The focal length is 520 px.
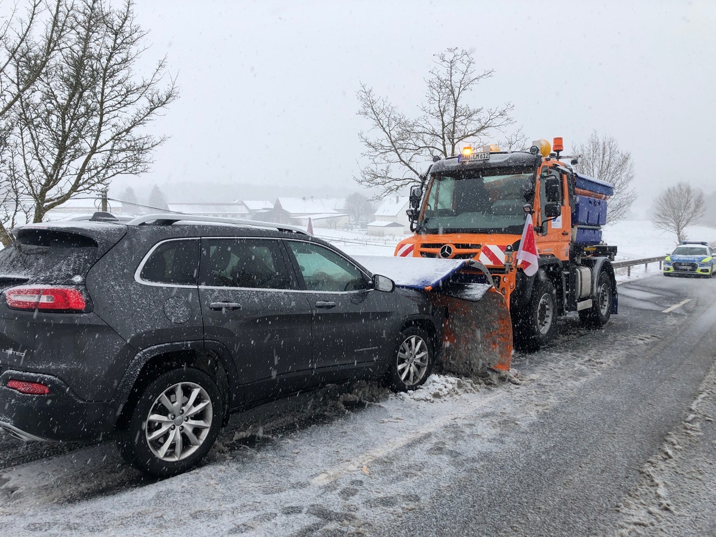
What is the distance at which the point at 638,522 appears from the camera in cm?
301

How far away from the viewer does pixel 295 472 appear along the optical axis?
3594 mm

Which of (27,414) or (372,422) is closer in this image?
(27,414)

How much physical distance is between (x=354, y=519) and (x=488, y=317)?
147 inches

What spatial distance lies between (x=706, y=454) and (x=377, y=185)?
1631 centimetres

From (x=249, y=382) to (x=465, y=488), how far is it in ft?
5.54

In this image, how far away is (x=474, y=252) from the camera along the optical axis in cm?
702

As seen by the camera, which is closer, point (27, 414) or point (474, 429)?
point (27, 414)

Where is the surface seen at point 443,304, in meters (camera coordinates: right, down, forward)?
(1.02, 0.44, 6.29)

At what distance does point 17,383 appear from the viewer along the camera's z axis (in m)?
3.03

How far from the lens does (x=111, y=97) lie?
12719 millimetres

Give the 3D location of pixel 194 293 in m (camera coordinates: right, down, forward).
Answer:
(-1.13, 0.17, 3.61)

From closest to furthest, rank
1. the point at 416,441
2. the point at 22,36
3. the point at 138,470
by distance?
the point at 138,470, the point at 416,441, the point at 22,36

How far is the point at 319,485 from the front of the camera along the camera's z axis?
3406 millimetres

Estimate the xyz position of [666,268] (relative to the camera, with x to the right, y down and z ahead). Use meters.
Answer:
(13.47, 0.01, 22.80)

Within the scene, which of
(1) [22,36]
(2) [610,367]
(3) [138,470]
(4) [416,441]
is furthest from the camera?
(1) [22,36]

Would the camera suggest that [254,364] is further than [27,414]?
Yes

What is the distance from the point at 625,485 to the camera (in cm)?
344

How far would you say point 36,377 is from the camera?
3.00 meters

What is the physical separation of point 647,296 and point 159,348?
15.1 metres

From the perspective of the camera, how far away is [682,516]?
10.2ft

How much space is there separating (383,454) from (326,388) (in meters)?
1.67

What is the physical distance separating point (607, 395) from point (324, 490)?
138 inches
